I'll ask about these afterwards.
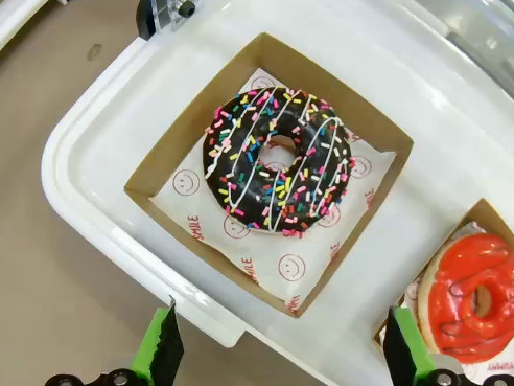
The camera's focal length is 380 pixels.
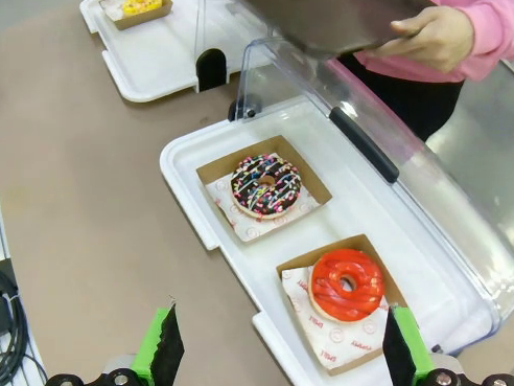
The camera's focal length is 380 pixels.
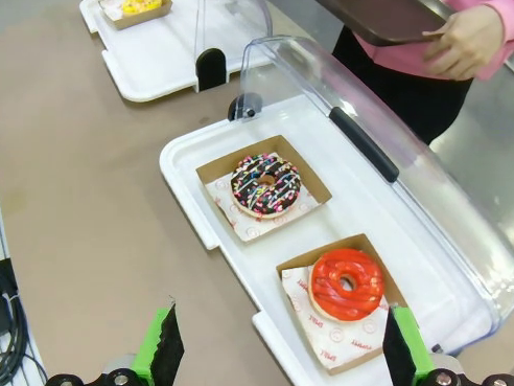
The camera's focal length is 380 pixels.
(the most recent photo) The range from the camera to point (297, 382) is 37.3 centimeters.
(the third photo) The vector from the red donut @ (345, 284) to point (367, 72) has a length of 54.2 centimeters.
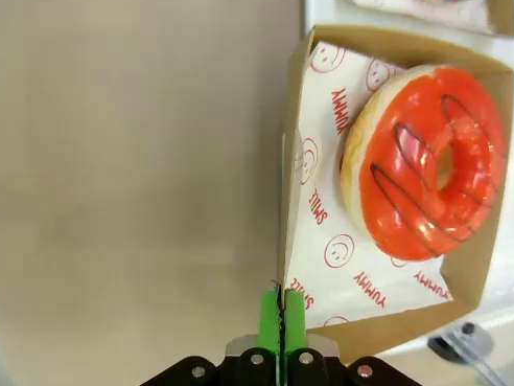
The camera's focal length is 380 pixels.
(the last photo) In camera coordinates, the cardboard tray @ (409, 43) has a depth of 14.2 centimeters.
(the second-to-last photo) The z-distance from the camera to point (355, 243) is 46.8 centimeters.
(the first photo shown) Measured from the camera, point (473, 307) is 21.8 centimeters away.
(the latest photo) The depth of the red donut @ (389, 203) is 14.3 centimeters.
